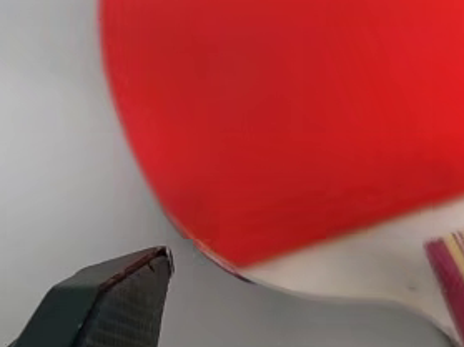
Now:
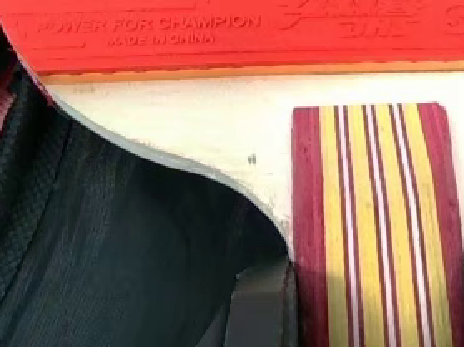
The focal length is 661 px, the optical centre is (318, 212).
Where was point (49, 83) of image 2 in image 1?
moved
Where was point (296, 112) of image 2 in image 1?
moved
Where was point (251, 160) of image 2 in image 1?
moved
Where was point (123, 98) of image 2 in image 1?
moved
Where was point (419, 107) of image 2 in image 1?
moved
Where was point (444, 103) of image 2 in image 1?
moved
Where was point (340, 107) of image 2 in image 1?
moved
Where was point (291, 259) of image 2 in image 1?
on the gripper
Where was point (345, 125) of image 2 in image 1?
moved
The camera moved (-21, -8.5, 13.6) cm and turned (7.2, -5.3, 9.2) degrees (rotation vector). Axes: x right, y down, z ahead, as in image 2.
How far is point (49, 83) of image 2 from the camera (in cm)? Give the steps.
Same point in image 1: it moved, so can't triangulate
Estimated depth ≈ 10.7 cm
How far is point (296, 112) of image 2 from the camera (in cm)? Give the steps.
Same point in image 1: it moved, so can't triangulate
Estimated depth ≈ 10.4 cm
